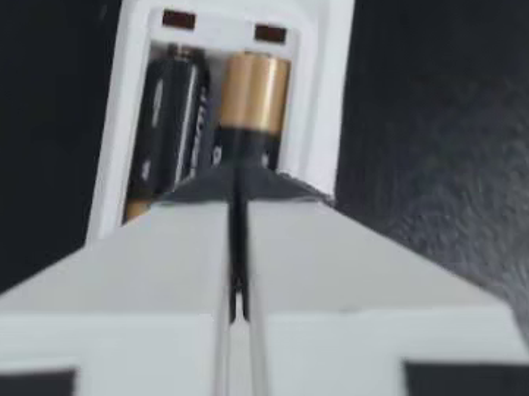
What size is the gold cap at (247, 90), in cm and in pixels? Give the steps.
Physical size ≈ 1.4 cm
Opposite edges: (223, 87), (285, 96)
Size in pixels = √((285 − 223)² + (96 − 87)²) = 63 px
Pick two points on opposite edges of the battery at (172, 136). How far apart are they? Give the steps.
Physical size ≈ 1.4 cm
Opposite edges: (136, 130), (200, 141)
Size in pixels = √((200 − 136)² + (141 − 130)²) = 65 px
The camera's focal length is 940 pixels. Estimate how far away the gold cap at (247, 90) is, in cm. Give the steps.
Distance from the camera = focal length × physical size / size in pixels = 940 × 1.4 / 63 = 20.9 cm
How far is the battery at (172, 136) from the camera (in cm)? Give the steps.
Distance from the camera = focal length × physical size / size in pixels = 940 × 1.4 / 65 = 20.2 cm
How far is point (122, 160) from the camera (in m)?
0.200
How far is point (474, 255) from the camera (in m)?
0.222
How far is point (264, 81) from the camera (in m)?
0.193
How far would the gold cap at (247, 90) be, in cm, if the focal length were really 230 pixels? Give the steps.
Distance from the camera = focal length × physical size / size in pixels = 230 × 1.4 / 63 = 5.1 cm
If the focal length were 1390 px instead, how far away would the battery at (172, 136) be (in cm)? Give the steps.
Distance from the camera = focal length × physical size / size in pixels = 1390 × 1.4 / 65 = 29.9 cm
